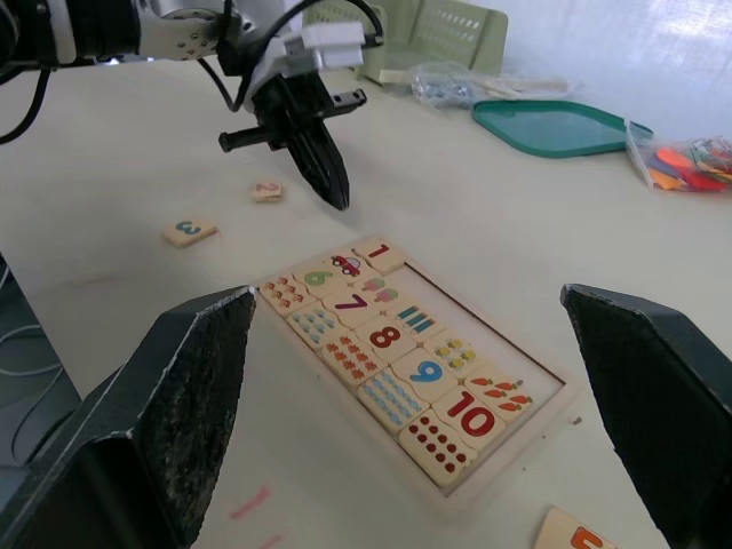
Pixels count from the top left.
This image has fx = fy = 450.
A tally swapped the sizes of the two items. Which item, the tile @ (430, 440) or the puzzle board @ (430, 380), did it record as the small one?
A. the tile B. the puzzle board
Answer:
B
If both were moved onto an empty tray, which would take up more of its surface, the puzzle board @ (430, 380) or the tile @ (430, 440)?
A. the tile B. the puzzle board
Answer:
B
